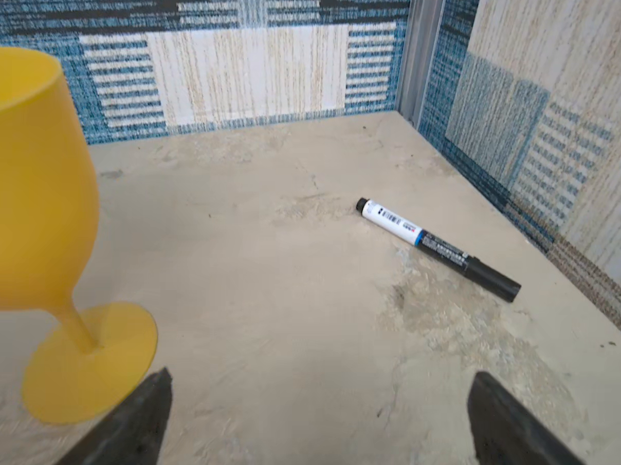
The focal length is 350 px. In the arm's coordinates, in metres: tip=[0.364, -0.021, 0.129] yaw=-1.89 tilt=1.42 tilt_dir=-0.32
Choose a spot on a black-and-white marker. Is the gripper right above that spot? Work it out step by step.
Black-and-white marker: at (438, 248)
Going straight down, the gripper lands: below the picture
Gap right in the picture ≈ 0.098 m
Gap up in the picture ≈ 0.166 m
Picture right, in the arm's axes = (cos(yaw), sin(yaw)) = (cos(-1.89), sin(-1.89)) = (-0.314, -0.949)
Picture up, in the arm's axes = (-sin(yaw), cos(yaw)) = (0.949, -0.314)
Move = gap right · picture right + gap up · picture up = 0.098 · (-0.314, -0.949) + 0.166 · (0.949, -0.314) = (0.127, -0.145) m
Goal = tip + move = (0.364, -0.021) + (0.127, -0.145) = (0.491, -0.166) m
Length of the move = √(0.127² + (-0.145)²) = 0.193 m
Lined up (within 0.02 m)? 0.193 ≥ 0.02, so no
